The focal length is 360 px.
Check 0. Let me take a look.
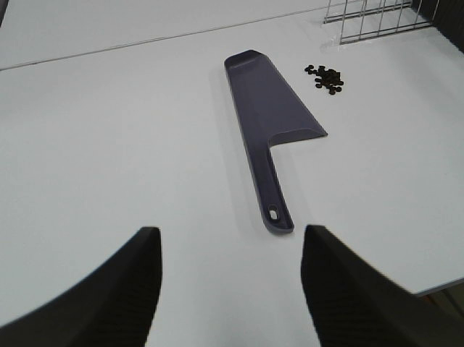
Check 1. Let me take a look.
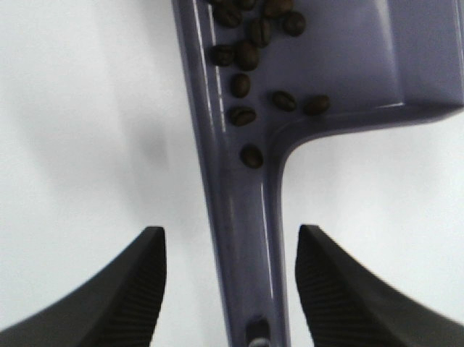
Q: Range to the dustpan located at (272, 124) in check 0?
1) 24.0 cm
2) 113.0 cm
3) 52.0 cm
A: 3
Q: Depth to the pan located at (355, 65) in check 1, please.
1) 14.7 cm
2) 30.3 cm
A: 1
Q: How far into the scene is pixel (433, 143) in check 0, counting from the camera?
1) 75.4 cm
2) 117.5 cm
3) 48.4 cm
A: 3
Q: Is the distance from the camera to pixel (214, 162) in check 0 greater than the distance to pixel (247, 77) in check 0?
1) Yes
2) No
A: 2
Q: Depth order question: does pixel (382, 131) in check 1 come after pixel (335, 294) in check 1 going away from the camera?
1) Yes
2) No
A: 1
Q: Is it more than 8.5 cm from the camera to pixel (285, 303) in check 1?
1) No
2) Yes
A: 2
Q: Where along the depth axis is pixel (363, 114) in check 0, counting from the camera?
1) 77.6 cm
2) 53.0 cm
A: 2
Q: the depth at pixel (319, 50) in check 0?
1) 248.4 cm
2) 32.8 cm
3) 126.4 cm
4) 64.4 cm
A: 4
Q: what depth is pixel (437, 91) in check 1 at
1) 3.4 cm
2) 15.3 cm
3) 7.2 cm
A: 2
